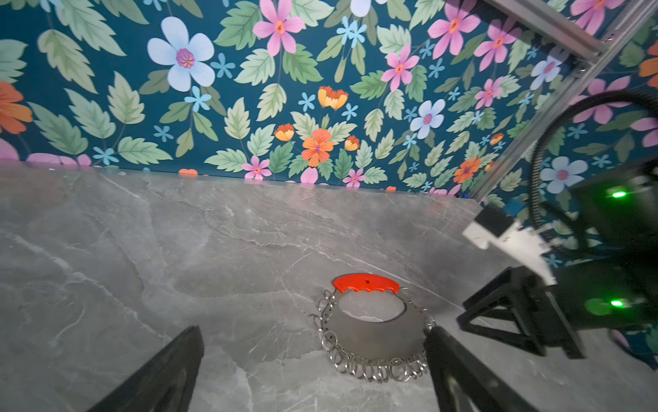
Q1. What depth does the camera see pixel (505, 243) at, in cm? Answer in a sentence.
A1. The estimated depth of pixel (505, 243) from the camera is 25.4cm.

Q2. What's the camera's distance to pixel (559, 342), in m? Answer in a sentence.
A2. Pixel (559, 342) lies at roughly 0.217m from the camera.

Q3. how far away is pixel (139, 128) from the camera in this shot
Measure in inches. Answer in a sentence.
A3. The distance between the lens and pixel (139, 128) is 15.2in.

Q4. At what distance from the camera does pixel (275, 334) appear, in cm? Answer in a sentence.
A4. Relative to the camera, pixel (275, 334) sits at a depth of 28.0cm.

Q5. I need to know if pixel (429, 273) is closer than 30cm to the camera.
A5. no

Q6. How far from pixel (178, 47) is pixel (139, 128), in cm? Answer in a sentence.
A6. From pixel (139, 128) to pixel (178, 47) it is 14.2cm.

